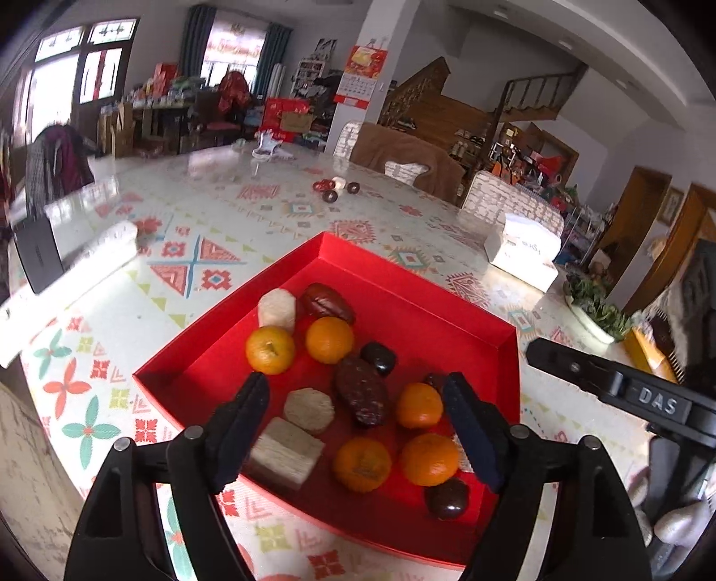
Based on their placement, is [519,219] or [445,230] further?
[445,230]

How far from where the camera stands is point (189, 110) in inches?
88.02

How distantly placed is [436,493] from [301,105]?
297.9 centimetres

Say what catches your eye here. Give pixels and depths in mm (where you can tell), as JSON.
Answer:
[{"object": "white power strip", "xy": [67, 277]}, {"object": "white tissue box", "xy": [523, 252], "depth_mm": 420}, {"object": "potted plant", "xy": [595, 308]}, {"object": "shallow red tray", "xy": [447, 308], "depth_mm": 275}, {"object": "black adapter", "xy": [38, 250]}]

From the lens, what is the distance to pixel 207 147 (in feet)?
8.326

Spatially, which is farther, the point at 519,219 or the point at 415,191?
the point at 415,191

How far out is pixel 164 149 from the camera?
99.60 inches

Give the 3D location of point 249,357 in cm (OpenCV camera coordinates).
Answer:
(-7.1, 3.7, 16.8)

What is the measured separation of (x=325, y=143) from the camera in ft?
7.962

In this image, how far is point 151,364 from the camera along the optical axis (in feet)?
0.417

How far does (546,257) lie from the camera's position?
433mm

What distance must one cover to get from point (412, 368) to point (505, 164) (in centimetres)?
282.4

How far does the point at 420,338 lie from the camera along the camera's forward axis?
25.4 cm

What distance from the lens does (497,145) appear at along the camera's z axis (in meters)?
2.314

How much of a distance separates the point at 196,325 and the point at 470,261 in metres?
0.416

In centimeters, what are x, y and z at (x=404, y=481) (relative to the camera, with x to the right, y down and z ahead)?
(3.0, 11.5, 14.7)

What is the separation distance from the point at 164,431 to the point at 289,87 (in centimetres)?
724.7
